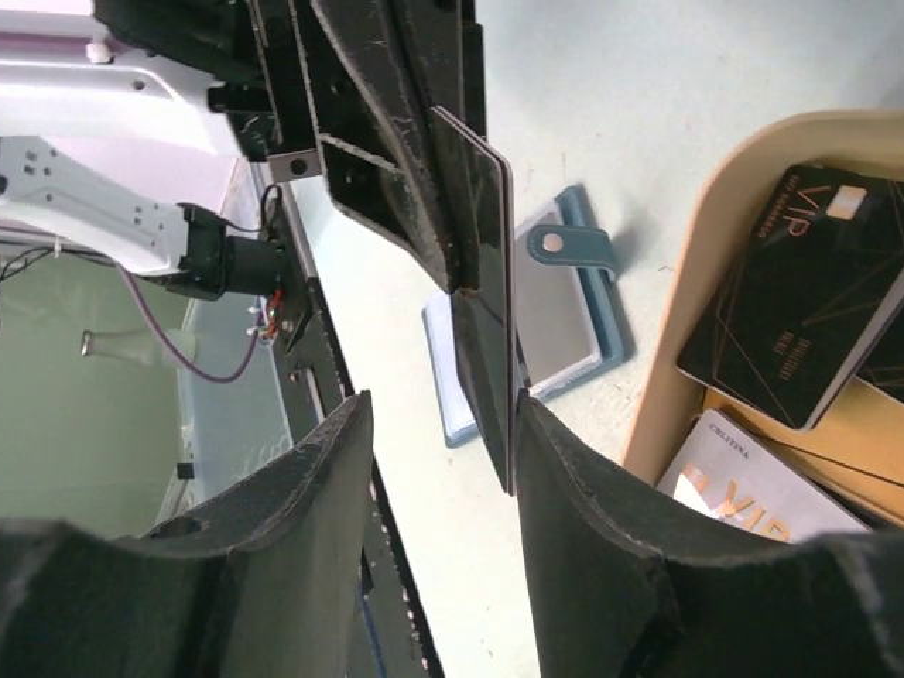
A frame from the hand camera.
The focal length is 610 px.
How wide is the black VIP card at (853, 232) from the gripper's point of view?
Options: 3.2 centimetres | 5.3 centimetres
-> 5.3 centimetres
Give me the depth of the black VIP card at (853, 232).
Options: 40.3 centimetres | 82.3 centimetres | 19.7 centimetres
-> 19.7 centimetres
Check the length of the black VIP card at (853, 232).
Options: 13.4 centimetres | 8.4 centimetres
-> 8.4 centimetres
